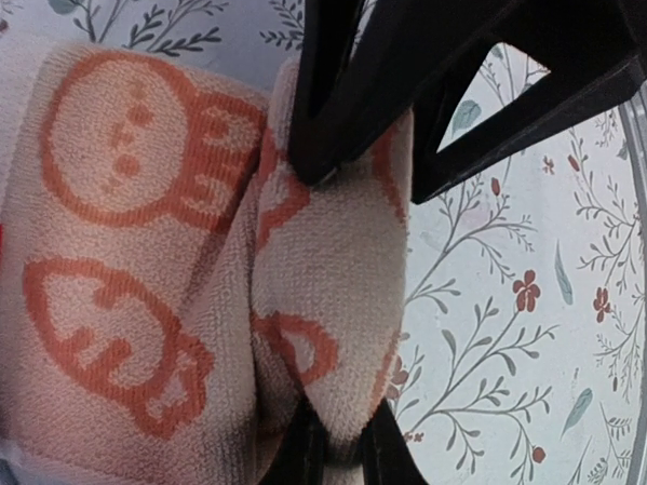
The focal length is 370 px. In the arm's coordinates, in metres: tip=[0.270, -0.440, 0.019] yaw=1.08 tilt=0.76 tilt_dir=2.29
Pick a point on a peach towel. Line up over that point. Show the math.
Peach towel: pixel (186, 290)
Where the gripper would land: (326, 394)
Offset right in the picture ~ -0.044 m
Offset up in the picture ~ 0.032 m
Picture right, in the arm's axes = (cos(yaw), sin(yaw)) = (cos(1.08), sin(1.08)) = (0.471, 0.882)
Picture up, in the arm's axes = (-sin(yaw), cos(yaw)) = (-0.882, 0.471)
Move = offset right * picture right + offset up * picture up = -0.044 * (0.471, 0.882) + 0.032 * (-0.882, 0.471) = (-0.049, -0.024) m
New position = tip + move = (0.270, -0.440) + (-0.049, -0.024) = (0.221, -0.464) m
Length of the move = sqrt((-0.049)**2 + (-0.024)**2) = 0.055 m
Lined up already (within 0.02 m)? 0.055 >= 0.02, so no
